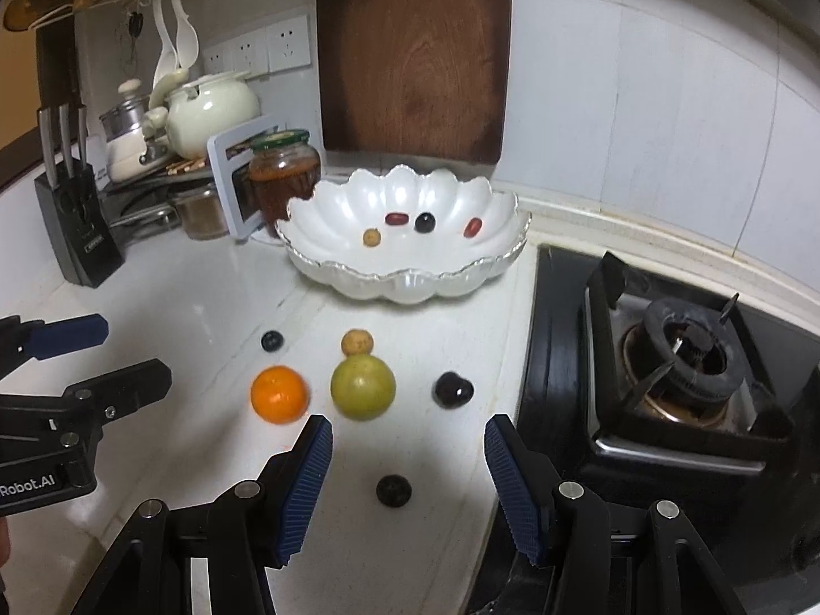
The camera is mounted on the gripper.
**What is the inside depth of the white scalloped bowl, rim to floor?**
Approximately 61 mm.

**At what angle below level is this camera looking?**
Approximately 40°.

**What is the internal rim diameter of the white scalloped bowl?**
Approximately 270 mm.

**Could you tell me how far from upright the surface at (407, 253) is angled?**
Approximately 90°.

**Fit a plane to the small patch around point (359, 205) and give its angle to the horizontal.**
Approximately 53°.

